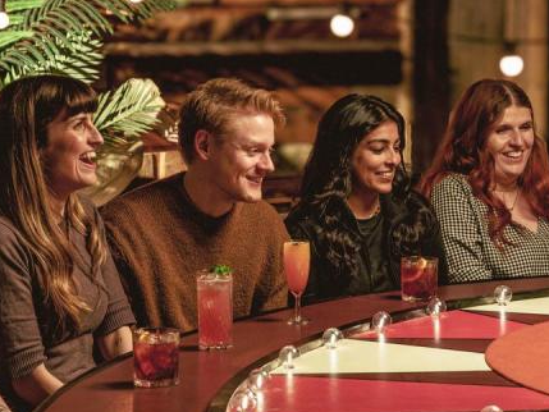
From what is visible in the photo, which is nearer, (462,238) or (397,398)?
(397,398)

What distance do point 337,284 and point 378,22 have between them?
3.07 m

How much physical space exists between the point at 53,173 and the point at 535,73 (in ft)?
15.0

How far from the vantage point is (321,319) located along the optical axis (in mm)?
3173

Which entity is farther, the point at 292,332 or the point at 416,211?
the point at 416,211

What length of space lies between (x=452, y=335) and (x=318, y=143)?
129 cm

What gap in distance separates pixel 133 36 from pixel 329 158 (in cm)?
223

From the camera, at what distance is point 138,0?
16.9ft

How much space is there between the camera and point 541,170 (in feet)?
14.1

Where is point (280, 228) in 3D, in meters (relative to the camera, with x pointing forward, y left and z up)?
(3.72, -0.02, -0.06)

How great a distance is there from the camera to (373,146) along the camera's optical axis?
4.01 metres

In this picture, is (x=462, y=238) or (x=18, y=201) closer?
(x=18, y=201)

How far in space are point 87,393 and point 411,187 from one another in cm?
194

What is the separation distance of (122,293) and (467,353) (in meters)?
0.90

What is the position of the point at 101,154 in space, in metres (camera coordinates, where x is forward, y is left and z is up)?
(5.40, 0.65, 0.20)

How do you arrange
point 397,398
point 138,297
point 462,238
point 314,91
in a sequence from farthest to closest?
point 314,91
point 462,238
point 138,297
point 397,398

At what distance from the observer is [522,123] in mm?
4193

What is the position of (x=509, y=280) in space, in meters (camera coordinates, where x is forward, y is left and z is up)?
(3.80, -0.64, -0.20)

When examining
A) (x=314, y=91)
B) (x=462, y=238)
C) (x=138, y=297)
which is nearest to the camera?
(x=138, y=297)

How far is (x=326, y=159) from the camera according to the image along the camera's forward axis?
4.10 m

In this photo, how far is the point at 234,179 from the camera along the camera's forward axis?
3.44m

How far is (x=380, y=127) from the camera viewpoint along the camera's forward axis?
13.3 ft

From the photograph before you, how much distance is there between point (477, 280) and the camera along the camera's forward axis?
13.2 ft
